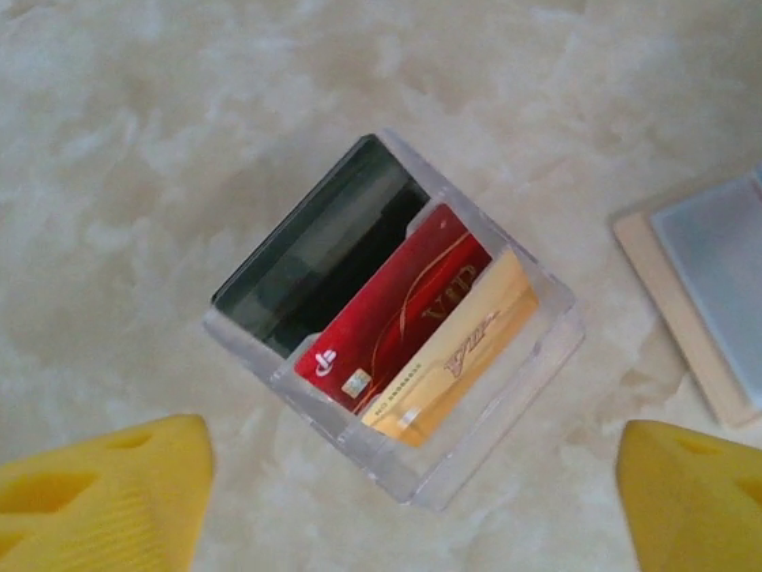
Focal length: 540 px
Someone wants to drag the card holder at (510,330) to the red card at (389,319). Do they drag it right or left in the picture?
Left

right or left: gripper position relative to the gold-tan card at (481,327) in the photo?
Left

